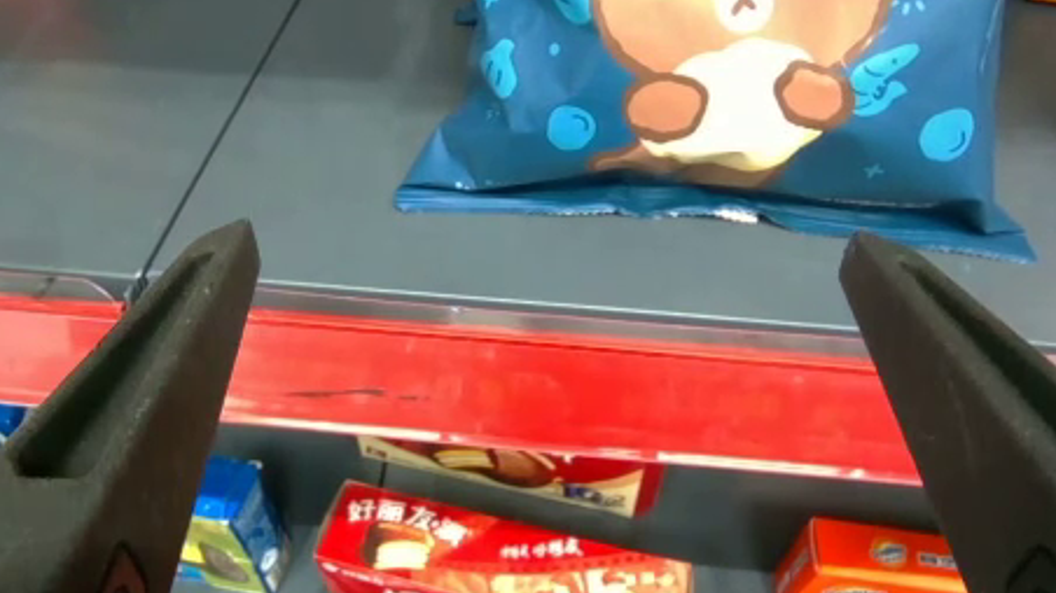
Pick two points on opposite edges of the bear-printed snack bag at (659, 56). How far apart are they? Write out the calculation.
Actual span: about 14.8 cm
Edges: (473, 56), (998, 56)
Span in pixels = 998 - 473 = 525 px
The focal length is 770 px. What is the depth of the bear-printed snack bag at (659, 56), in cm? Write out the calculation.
Depth = focal length * actual span / span in pixels = 770 * 14.8 / 525 = 21.7 cm
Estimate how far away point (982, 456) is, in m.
0.09
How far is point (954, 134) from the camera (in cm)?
21.9
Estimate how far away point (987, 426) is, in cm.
8.7
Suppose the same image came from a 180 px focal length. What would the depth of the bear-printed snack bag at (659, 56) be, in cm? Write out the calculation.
Depth = focal length * actual span / span in pixels = 180 * 14.8 / 525 = 5.1 cm
